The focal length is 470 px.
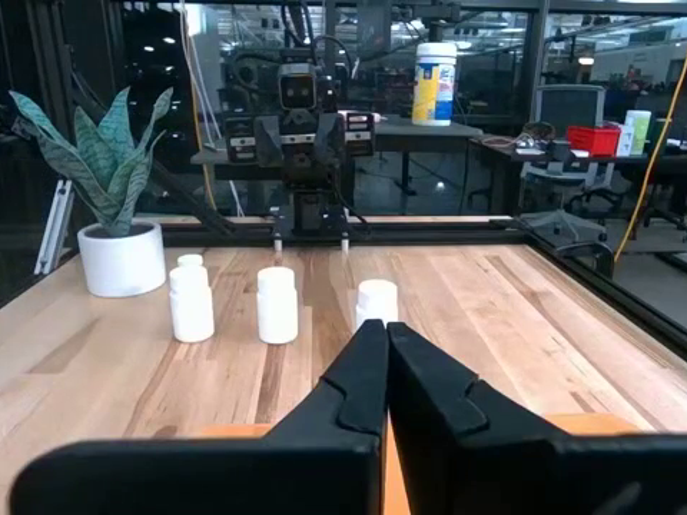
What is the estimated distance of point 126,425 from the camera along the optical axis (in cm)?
34.2

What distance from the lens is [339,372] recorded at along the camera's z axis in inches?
3.05

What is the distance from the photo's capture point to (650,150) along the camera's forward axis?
91.71 inches

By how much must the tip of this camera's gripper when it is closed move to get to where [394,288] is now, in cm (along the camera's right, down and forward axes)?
(3.6, 1.0, 32.0)

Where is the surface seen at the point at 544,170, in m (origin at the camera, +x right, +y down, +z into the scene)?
(1.337, -0.575, 3.066)

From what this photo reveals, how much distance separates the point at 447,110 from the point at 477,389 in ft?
4.18

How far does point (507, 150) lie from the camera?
97.88 inches

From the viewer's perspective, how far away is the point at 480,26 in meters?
3.23

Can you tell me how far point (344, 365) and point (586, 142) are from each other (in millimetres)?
2679

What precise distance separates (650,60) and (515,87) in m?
1.00

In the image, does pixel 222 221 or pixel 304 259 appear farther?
pixel 222 221

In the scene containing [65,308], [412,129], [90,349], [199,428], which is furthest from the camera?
[412,129]

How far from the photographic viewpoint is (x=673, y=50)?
10.891ft

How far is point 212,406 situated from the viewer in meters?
0.37

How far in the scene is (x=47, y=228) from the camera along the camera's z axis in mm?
635

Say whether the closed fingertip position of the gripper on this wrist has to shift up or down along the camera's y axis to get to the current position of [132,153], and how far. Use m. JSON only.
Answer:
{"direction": "up", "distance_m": 0.135}

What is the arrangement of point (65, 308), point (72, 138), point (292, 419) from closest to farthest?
point (292, 419), point (65, 308), point (72, 138)

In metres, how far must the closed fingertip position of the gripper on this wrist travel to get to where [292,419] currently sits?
0.05

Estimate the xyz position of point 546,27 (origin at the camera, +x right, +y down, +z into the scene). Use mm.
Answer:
(1431, -1623, 3249)

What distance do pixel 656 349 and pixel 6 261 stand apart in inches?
33.63

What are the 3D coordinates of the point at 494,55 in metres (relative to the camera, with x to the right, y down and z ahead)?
(1.075, -1.440, 3.282)

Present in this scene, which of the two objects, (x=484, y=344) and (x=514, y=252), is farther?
(x=514, y=252)

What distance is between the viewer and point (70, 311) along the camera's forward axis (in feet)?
1.68

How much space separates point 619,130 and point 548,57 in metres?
1.33

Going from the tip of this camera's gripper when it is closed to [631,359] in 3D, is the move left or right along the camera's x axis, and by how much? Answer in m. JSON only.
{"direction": "right", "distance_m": 0.265}

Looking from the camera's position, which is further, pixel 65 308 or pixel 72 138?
pixel 72 138

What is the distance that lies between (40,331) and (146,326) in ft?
0.34
